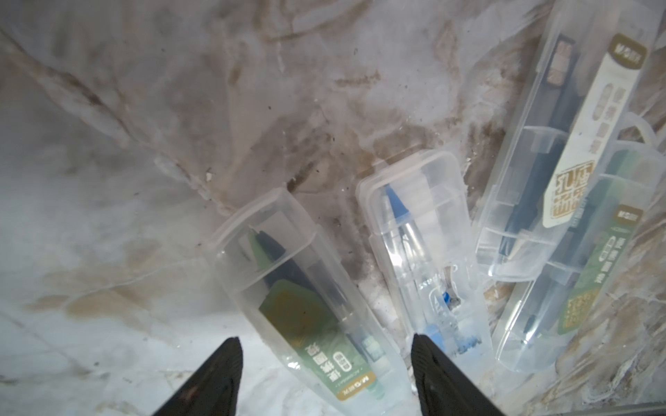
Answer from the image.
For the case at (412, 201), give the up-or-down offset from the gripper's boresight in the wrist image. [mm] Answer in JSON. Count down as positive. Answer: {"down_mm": -42}
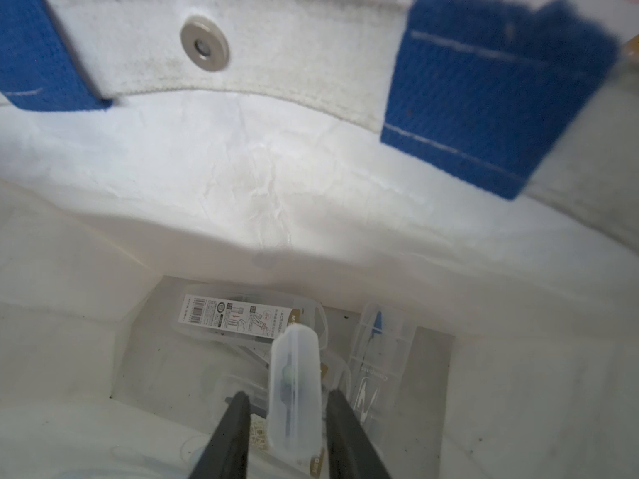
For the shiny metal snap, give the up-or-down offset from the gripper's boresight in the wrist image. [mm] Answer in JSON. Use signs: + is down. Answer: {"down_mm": -101}
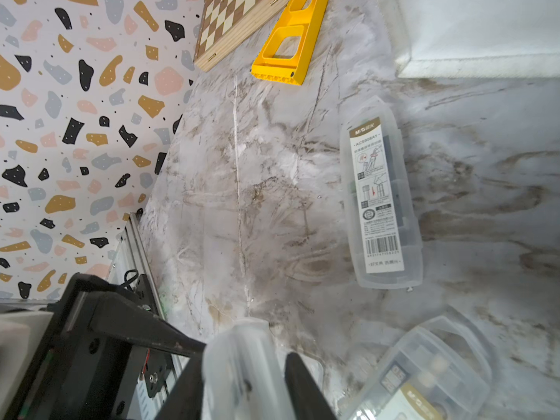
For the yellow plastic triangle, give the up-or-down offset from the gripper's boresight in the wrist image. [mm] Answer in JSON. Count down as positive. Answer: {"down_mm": -145}
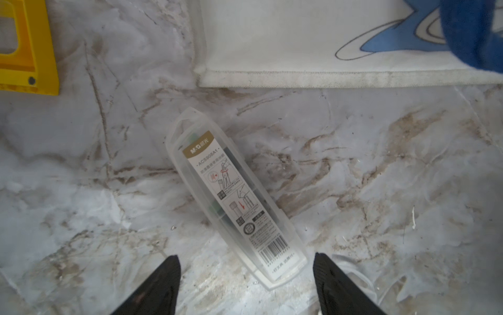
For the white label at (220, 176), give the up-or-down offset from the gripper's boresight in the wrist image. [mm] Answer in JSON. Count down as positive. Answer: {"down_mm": -22}
